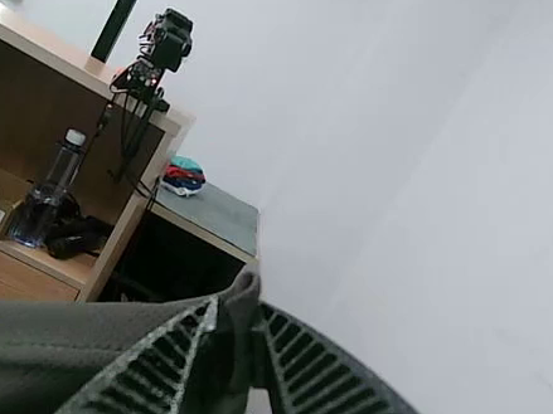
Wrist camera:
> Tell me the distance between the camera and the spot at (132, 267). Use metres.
about 1.45 metres
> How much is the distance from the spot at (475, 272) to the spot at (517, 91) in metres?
about 0.47 metres
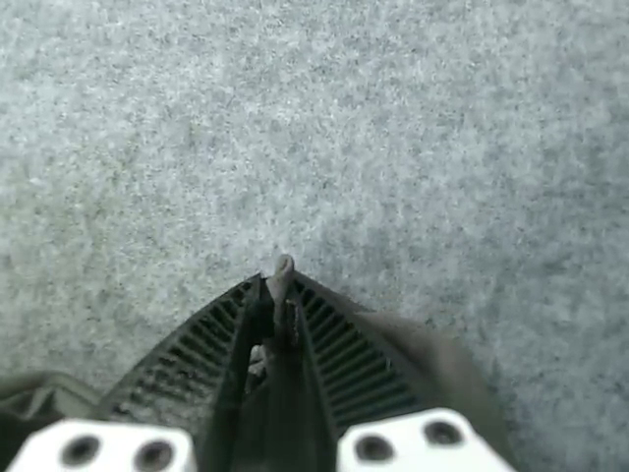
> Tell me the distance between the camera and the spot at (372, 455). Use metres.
about 0.08 metres
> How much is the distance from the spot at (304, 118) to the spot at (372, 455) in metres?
about 0.10 metres
